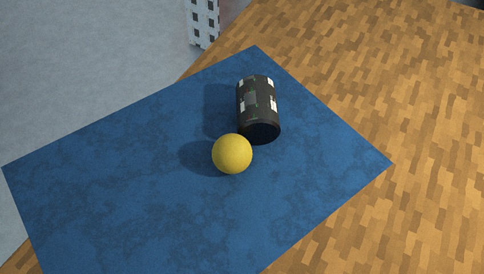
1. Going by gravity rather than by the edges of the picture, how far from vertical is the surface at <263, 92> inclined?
around 74 deg
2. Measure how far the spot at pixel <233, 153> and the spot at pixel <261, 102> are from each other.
around 11 cm
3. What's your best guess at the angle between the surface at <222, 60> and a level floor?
around 2 deg
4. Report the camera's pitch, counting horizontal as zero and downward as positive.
around 55 deg
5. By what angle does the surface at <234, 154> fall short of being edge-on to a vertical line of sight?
around 53 deg
